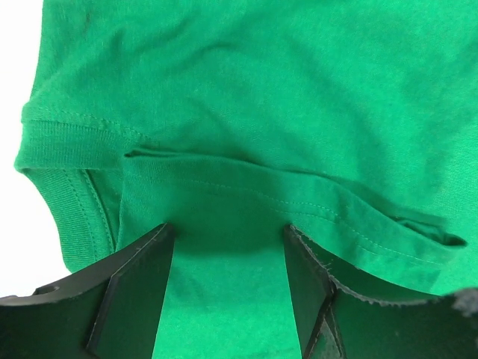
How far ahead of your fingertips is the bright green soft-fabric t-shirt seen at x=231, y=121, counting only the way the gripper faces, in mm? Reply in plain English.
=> Depth-wise, along the approach, the bright green soft-fabric t-shirt seen at x=231, y=121 lies in front of the fingers by 25 millimeters.
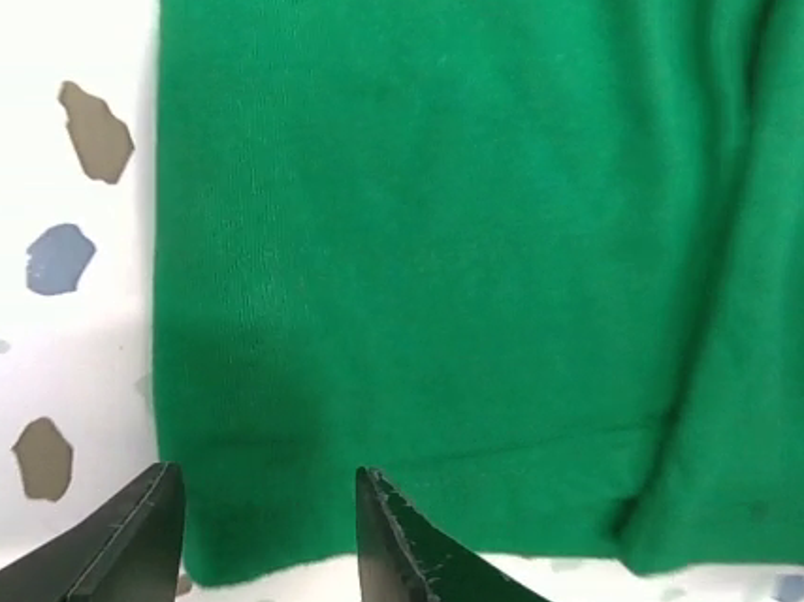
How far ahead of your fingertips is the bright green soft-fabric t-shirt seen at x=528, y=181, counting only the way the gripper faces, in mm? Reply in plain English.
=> Depth-wise, along the approach, the bright green soft-fabric t-shirt seen at x=528, y=181 lies in front of the fingers by 55 millimeters.
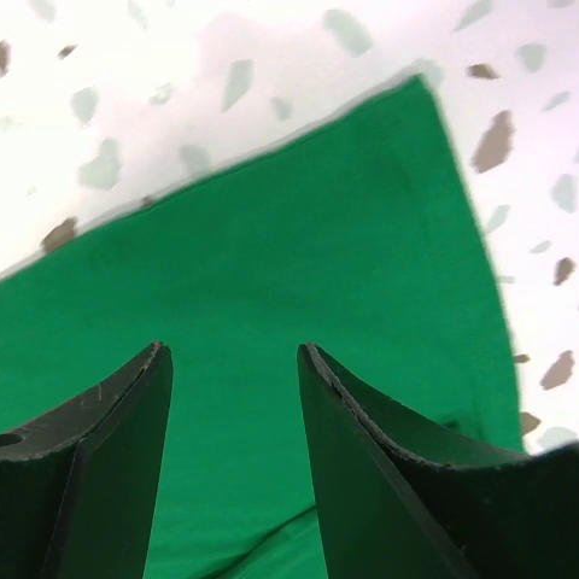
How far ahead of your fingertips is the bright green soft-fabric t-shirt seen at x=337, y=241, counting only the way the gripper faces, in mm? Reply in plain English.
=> Depth-wise, along the approach, the bright green soft-fabric t-shirt seen at x=337, y=241 lies in front of the fingers by 61 millimeters.
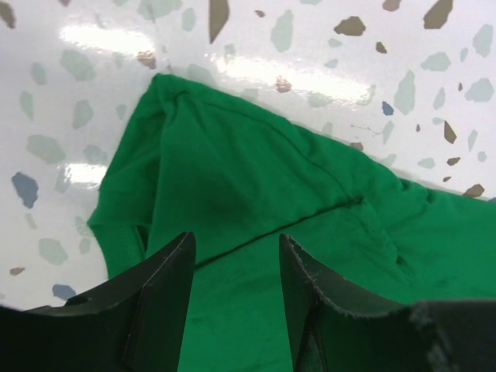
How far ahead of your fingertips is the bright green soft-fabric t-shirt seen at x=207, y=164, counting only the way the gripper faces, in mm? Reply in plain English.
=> Depth-wise, along the approach, the bright green soft-fabric t-shirt seen at x=207, y=164 lies in front of the fingers by 38 millimeters.
